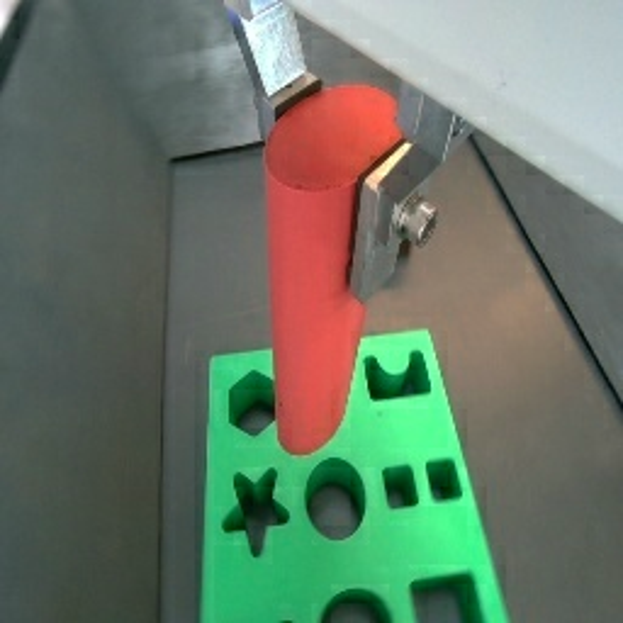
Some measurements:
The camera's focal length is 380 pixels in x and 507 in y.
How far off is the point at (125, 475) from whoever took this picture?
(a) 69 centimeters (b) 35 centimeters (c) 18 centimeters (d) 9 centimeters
b
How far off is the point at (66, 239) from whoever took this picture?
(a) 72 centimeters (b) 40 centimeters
b
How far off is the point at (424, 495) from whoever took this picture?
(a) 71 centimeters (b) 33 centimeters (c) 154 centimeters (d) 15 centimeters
b
